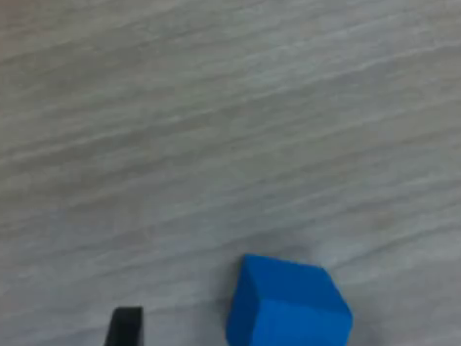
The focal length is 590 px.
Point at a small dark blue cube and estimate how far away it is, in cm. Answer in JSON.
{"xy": [290, 306], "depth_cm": 15.3}
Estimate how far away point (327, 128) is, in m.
0.17
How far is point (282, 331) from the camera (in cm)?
15.4
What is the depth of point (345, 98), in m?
0.17
